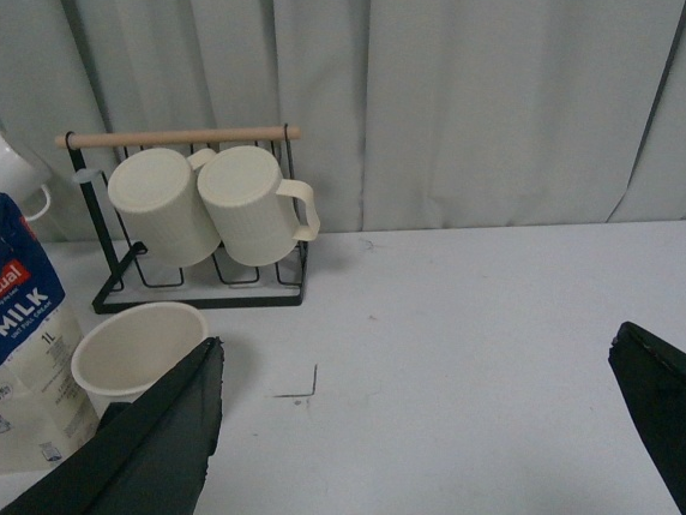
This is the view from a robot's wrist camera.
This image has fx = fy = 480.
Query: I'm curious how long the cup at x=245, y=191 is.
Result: 117 millimeters
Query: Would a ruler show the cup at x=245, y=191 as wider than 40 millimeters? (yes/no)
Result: Yes
